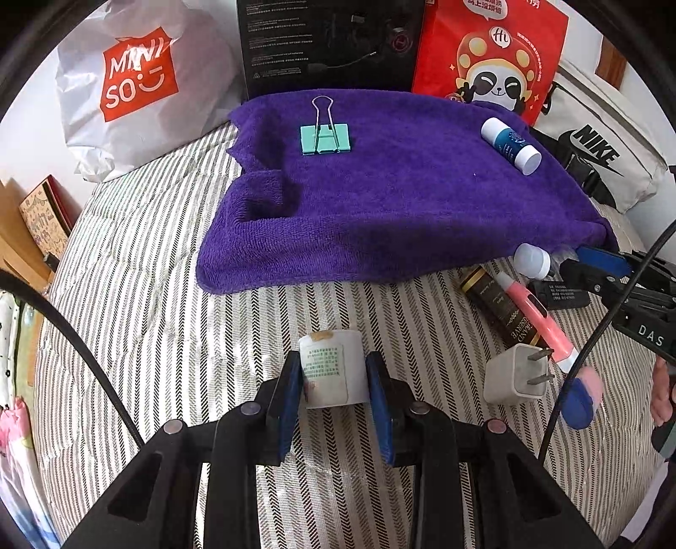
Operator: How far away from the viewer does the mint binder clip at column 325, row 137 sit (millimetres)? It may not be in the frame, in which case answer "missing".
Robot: 192 mm.
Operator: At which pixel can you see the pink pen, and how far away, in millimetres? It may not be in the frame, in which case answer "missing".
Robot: column 536, row 319, 123 mm
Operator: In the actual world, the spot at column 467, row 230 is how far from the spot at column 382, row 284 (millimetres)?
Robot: 57 mm.
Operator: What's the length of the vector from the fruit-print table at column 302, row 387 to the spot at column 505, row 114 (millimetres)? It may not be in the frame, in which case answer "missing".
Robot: missing
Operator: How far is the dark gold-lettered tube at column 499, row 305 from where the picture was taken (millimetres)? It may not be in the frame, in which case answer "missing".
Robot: 130 mm.
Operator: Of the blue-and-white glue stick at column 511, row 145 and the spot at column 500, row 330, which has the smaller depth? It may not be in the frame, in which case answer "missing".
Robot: The spot at column 500, row 330.
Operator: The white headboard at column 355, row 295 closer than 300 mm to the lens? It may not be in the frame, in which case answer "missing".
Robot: missing
